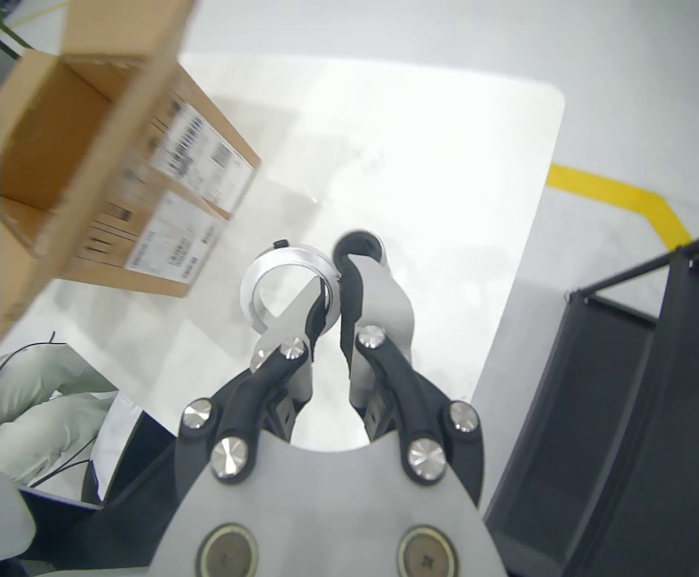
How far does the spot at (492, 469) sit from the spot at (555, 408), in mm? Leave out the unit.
248
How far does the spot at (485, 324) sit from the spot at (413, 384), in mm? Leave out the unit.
232
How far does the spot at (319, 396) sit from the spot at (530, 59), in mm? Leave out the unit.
1443
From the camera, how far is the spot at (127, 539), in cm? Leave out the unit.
47.6
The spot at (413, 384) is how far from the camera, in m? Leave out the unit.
0.074
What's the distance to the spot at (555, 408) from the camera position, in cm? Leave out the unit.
65.5
